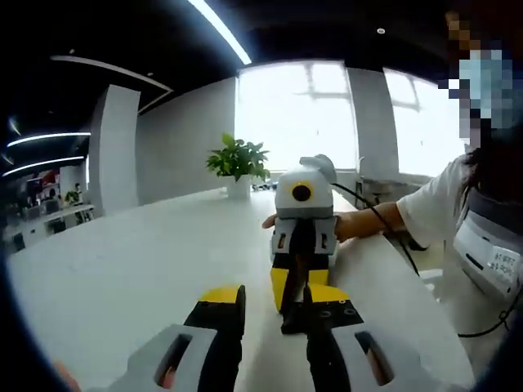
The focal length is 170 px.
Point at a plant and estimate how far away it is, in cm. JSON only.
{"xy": [240, 158], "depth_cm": 91.9}
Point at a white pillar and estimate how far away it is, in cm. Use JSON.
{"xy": [122, 162], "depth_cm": 188.1}
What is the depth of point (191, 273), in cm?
23.1
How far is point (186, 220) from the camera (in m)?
0.53
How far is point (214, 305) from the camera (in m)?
0.08
